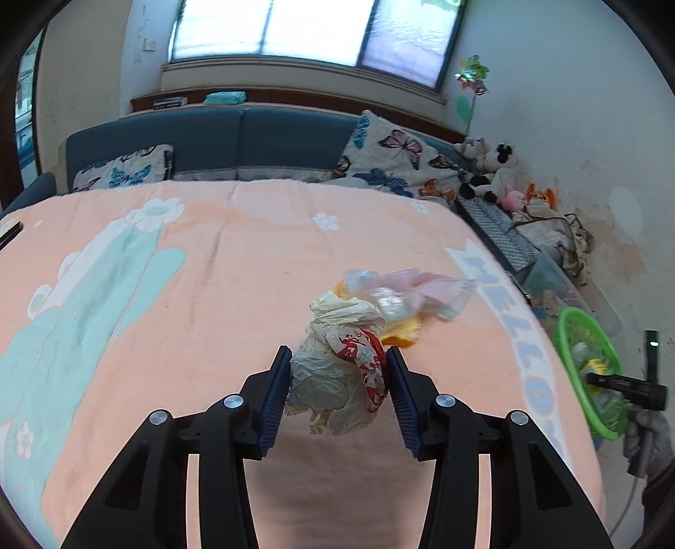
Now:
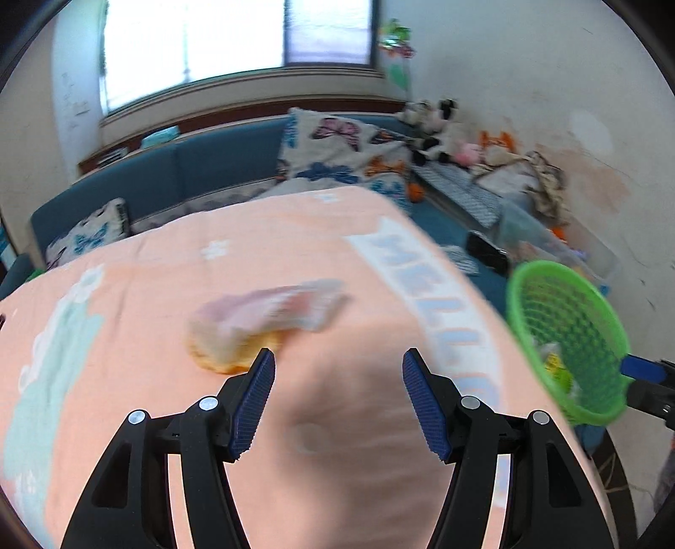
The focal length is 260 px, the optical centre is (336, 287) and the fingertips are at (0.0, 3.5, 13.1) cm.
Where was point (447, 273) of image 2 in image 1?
[517, 299]
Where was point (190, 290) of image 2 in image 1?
[309, 253]
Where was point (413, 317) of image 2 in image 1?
[503, 327]
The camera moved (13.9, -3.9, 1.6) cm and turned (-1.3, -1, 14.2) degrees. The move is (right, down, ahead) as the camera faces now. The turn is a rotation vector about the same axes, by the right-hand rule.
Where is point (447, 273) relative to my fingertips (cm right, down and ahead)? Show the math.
Match in image 1: (517, 299)
Lens distortion: too large to triangulate
Depth by eye ≈ 30.4 cm
Right of the camera ≈ 13.8 cm
Down from the camera ≈ -1.7 cm
From the fingertips = (right, down, depth) − fingertips = (13.8, -1.7, 30.4) − (0.0, 3.5, 13.1) = (13.8, -5.2, 17.3) cm
Between the fingers? no
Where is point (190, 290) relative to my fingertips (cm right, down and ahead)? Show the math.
Match in image 1: (309, 253)
Lens distortion: too large to triangulate
Depth by eye ≈ 27.2 cm
Right of the camera ≈ -17.2 cm
Down from the camera ≈ 0.4 cm
From the fingertips = (right, down, depth) − fingertips = (-17.2, 0.4, 27.2) − (0.0, 3.5, 13.1) = (-17.2, -3.1, 14.1) cm
Between the fingers? no
